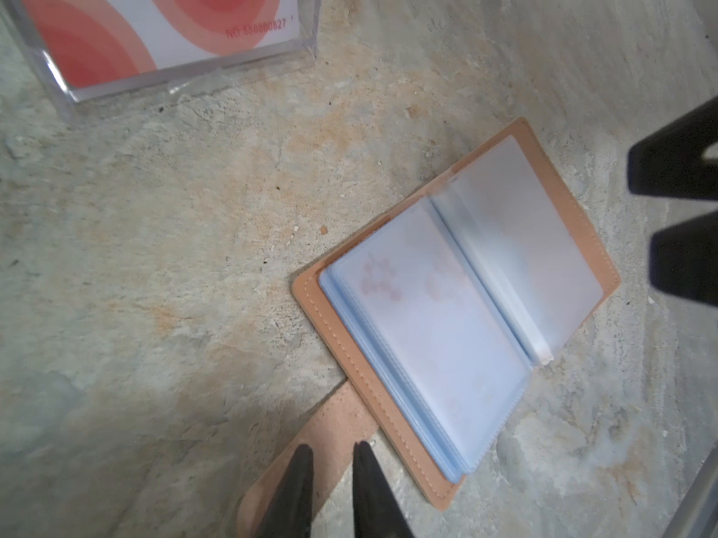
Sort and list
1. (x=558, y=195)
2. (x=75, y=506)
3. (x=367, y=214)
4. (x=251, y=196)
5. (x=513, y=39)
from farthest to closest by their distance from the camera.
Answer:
(x=513, y=39)
(x=558, y=195)
(x=367, y=214)
(x=251, y=196)
(x=75, y=506)

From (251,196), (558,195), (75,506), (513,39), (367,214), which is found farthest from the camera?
(513,39)

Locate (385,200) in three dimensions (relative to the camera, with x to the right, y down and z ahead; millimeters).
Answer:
(11, -29, 140)

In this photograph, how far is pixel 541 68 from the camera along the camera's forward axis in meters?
0.231

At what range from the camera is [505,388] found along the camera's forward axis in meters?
0.137

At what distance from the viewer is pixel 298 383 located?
0.102 meters

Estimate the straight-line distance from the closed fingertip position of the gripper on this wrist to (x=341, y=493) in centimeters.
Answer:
1.6

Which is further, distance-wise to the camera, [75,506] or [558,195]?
[558,195]

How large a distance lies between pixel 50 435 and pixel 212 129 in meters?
0.101

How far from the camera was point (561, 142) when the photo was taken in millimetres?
220

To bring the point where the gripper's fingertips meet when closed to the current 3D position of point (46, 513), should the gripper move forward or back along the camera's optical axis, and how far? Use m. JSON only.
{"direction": "back", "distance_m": 0.026}

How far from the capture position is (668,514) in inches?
7.22

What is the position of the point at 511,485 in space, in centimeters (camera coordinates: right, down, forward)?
(6.7, 9.0, 13.6)

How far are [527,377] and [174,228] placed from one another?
6.34 inches

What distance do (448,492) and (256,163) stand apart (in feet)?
0.464

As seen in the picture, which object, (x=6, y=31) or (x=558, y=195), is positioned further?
(x=558, y=195)

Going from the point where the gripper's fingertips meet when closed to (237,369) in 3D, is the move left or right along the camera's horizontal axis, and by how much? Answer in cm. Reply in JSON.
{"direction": "left", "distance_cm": 3.2}

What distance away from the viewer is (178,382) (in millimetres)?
87

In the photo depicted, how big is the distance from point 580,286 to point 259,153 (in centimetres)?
18.7

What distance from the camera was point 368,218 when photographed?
0.437 feet

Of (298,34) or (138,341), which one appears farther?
(298,34)

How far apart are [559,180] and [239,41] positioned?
0.192 m

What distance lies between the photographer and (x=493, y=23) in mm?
218

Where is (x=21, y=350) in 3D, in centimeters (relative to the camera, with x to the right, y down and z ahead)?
(-9.1, 2.0, 7.2)

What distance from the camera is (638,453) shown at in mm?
184

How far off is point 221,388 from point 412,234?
0.093 metres

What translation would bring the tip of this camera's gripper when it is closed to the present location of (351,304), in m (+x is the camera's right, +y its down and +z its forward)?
(0.005, -0.042, 0.021)
